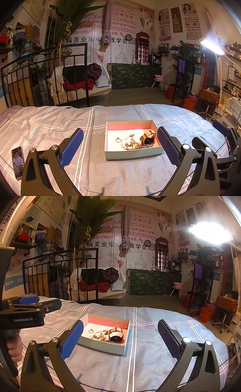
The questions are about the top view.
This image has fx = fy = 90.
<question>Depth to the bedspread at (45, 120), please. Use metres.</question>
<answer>about 0.40 m</answer>
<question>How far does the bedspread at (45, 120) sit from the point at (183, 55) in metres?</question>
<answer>about 3.01 m</answer>
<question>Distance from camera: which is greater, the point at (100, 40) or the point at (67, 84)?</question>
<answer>the point at (100, 40)</answer>
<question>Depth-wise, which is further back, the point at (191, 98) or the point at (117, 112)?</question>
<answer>the point at (191, 98)</answer>
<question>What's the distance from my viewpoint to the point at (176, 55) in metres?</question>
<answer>about 2.12 m</answer>
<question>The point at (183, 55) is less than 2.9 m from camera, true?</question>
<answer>yes</answer>
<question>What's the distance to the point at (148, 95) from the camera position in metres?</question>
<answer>about 2.35 m</answer>
